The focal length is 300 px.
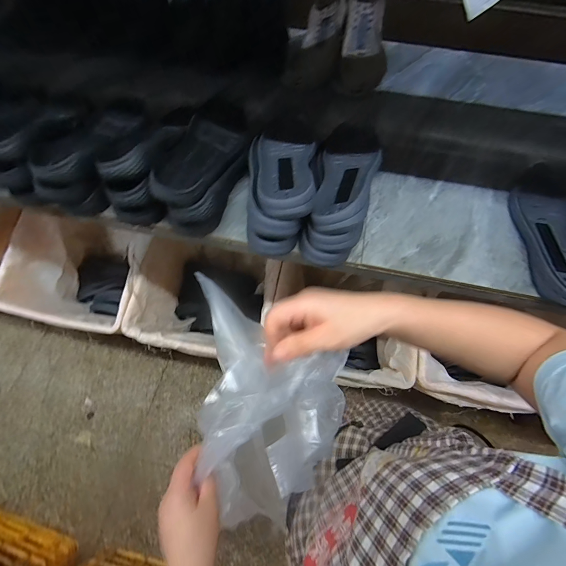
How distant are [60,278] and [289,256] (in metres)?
1.102

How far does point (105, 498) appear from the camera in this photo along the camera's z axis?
3.836 feet

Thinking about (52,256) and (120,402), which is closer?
(52,256)

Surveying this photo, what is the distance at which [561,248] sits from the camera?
0.547 m

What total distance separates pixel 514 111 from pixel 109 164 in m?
0.995

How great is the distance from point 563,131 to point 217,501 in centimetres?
109.9

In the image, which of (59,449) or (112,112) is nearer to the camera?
(112,112)

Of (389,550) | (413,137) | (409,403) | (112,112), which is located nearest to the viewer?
(389,550)

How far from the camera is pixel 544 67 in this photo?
805 millimetres

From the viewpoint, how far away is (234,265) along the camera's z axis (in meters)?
1.371

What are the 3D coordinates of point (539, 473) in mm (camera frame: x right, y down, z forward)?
(160, 119, 187)

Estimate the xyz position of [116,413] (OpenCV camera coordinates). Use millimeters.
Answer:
(-718, 565, 1292)

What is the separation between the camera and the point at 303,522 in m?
0.428

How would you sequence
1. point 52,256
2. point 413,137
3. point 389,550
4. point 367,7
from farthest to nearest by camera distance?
point 52,256
point 413,137
point 367,7
point 389,550

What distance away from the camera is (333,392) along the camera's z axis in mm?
387

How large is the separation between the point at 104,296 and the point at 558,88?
176.4 cm

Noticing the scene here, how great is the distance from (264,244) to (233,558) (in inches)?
47.16

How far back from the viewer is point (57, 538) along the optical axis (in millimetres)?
1076

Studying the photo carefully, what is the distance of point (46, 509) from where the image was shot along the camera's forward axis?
3.755 feet

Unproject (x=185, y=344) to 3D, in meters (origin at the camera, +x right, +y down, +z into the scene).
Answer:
(-0.312, 0.199, 0.960)

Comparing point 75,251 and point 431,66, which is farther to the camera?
point 75,251

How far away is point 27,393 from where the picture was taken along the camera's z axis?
1323 mm

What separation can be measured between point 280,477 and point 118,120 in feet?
2.359
